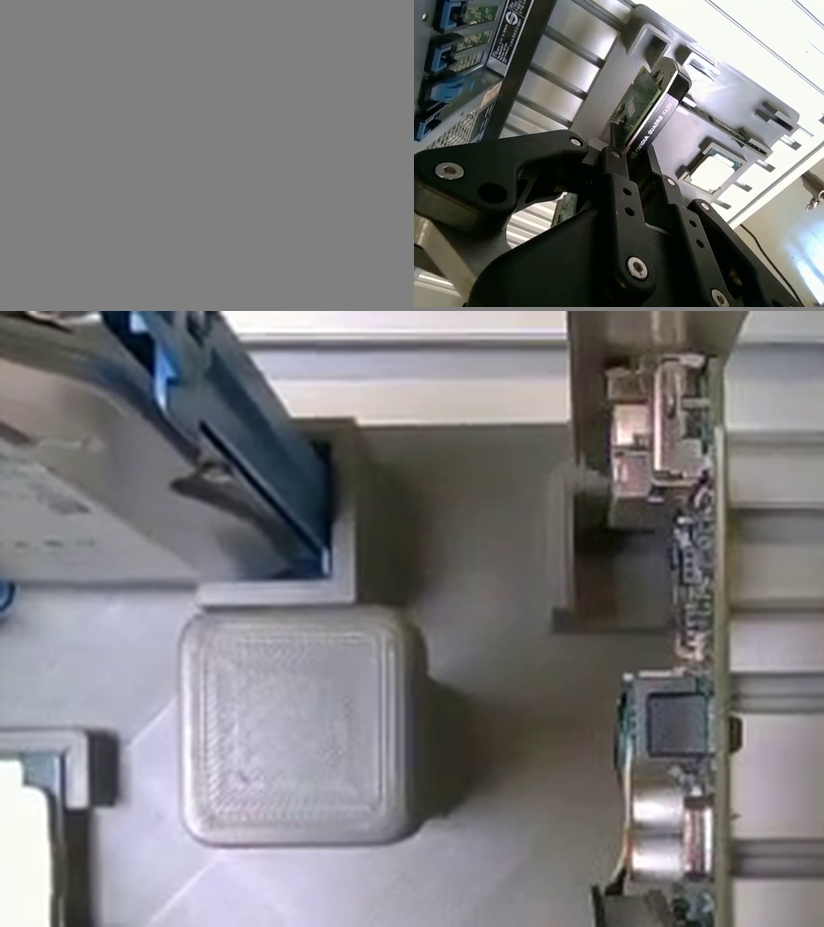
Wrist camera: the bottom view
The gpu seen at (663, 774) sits 15.6 cm from the camera.
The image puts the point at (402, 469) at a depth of 29.5 cm.
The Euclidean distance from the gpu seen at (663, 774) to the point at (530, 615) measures 13.2 cm.
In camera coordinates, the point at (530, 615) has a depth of 28.6 cm.
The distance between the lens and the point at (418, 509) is 29.2 cm.
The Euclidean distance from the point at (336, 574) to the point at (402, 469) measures 4.7 cm.
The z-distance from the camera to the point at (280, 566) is 26.7 cm.
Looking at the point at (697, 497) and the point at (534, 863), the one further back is the point at (534, 863).
